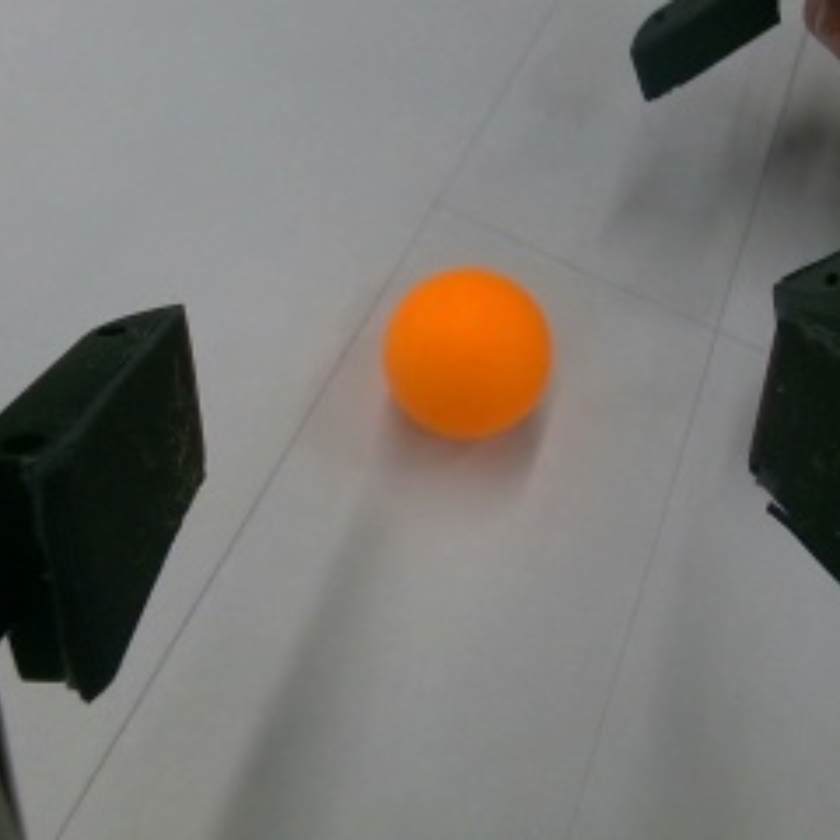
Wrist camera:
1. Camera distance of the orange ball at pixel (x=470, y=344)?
The camera is separated from the orange ball at pixel (x=470, y=344) by 164 mm.
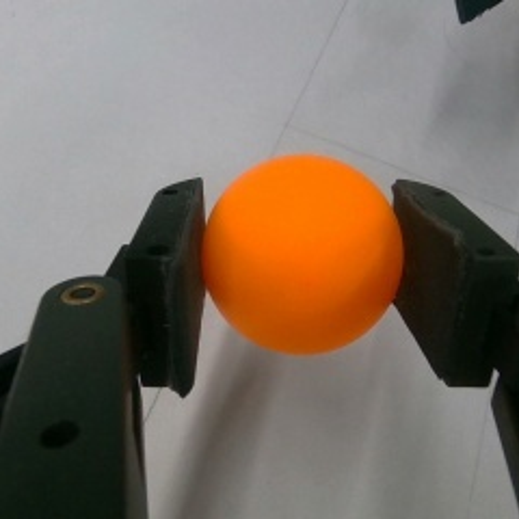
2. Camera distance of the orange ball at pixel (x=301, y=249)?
The camera is separated from the orange ball at pixel (x=301, y=249) by 78 mm.
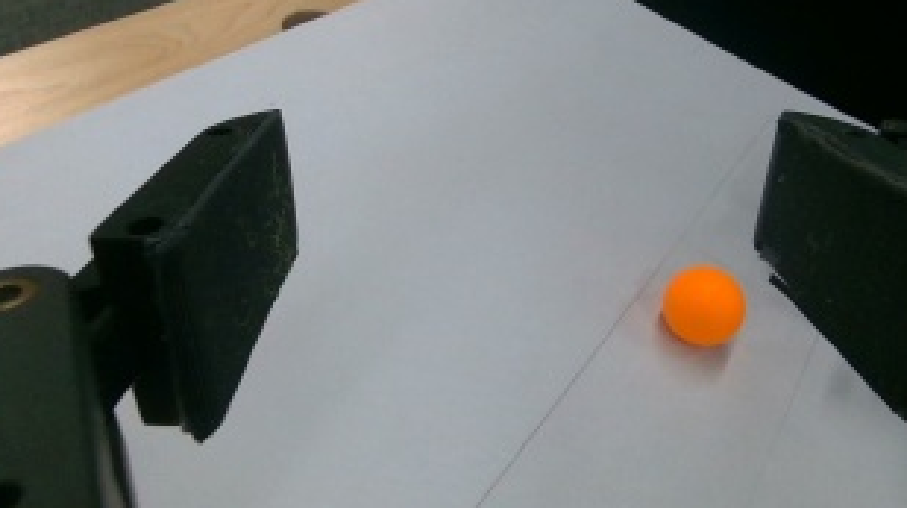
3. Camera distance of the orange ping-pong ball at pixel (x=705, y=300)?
The camera is separated from the orange ping-pong ball at pixel (x=705, y=300) by 312 mm.
